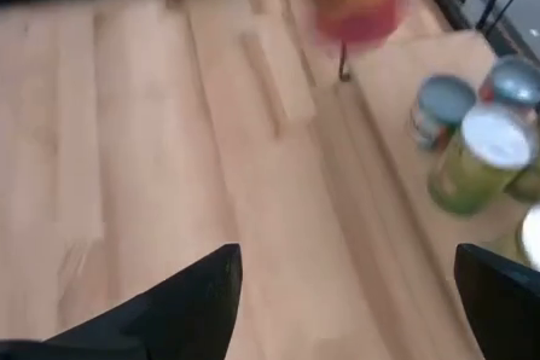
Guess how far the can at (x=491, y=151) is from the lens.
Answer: The camera is 33.2 cm from the can at (x=491, y=151).
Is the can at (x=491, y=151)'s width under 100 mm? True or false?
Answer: true
